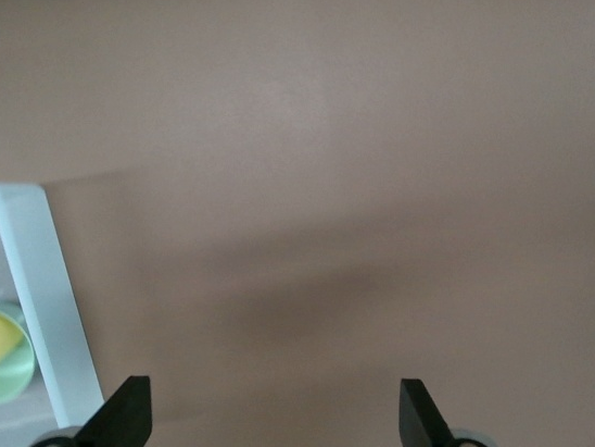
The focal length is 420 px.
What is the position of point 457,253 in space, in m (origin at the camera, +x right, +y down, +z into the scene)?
(0.206, 0.039, 0.536)

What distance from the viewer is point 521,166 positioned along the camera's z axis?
0.521 meters

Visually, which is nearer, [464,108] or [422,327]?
[464,108]

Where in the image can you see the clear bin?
[45, 286]

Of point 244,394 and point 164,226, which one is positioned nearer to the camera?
point 164,226

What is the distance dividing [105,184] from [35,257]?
0.113 metres

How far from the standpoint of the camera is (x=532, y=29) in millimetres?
496

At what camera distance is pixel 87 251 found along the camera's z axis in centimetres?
52.4

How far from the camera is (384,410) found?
56.6cm

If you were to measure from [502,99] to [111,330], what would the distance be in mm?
568

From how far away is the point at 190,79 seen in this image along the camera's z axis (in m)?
0.497

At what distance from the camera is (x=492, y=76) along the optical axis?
0.503 metres

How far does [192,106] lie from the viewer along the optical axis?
1.644 feet

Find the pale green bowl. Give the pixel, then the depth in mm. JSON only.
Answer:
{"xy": [5, 381], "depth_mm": 489}

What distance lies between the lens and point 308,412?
0.564 m

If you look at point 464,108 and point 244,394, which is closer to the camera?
point 464,108

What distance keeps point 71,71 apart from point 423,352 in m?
0.559

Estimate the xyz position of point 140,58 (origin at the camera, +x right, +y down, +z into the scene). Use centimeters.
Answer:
(-18.3, -19.2, 49.2)

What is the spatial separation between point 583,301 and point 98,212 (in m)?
0.637
